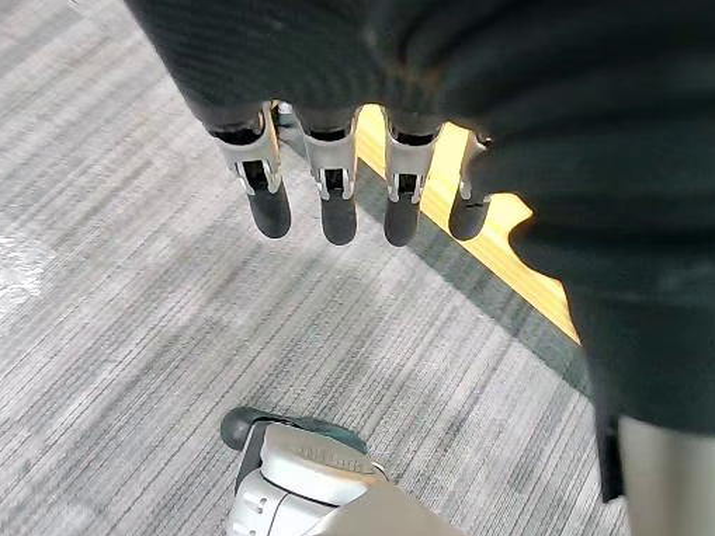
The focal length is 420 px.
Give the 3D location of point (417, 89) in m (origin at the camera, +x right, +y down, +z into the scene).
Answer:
(0.012, -0.034, 0.083)

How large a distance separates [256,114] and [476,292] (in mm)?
538

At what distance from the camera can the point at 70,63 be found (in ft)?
2.032

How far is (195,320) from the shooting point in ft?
1.769

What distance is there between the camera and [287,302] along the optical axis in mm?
562

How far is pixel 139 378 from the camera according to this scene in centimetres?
51.2

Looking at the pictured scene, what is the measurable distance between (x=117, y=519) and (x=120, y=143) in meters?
0.462

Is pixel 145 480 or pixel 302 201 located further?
pixel 302 201

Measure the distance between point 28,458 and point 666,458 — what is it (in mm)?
611

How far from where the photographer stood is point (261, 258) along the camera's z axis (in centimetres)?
57.4

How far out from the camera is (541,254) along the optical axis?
0.068 m

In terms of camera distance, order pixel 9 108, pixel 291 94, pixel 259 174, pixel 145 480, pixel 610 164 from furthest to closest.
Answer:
pixel 9 108 → pixel 145 480 → pixel 259 174 → pixel 291 94 → pixel 610 164

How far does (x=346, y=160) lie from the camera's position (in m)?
0.159

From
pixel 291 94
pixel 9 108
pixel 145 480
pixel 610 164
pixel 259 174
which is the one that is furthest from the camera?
pixel 9 108

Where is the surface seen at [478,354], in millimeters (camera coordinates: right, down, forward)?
(173, 123, 585)

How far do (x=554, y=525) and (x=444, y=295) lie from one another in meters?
0.349

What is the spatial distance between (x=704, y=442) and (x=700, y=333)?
0.019 meters

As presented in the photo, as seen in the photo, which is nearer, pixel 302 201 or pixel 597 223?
pixel 597 223

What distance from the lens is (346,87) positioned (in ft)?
0.289

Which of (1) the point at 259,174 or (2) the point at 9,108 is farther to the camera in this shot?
(2) the point at 9,108

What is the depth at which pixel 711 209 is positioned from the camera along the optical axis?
0.049 m

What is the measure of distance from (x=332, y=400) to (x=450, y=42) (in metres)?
0.515

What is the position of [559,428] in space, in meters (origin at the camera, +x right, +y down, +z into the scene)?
(0.292, 0.231, 0.575)
